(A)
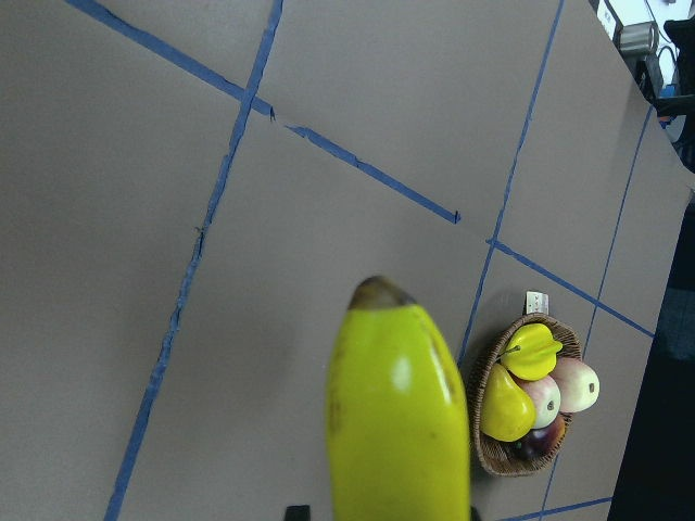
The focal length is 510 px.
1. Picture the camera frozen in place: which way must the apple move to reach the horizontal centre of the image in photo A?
left
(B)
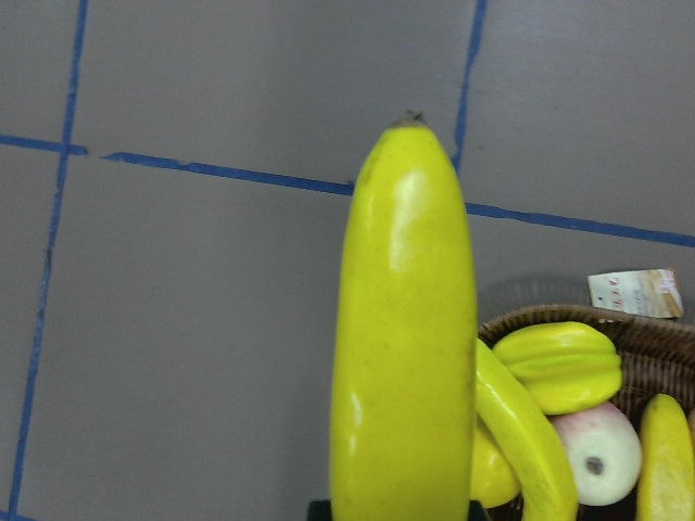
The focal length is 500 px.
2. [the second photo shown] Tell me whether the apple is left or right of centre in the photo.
right
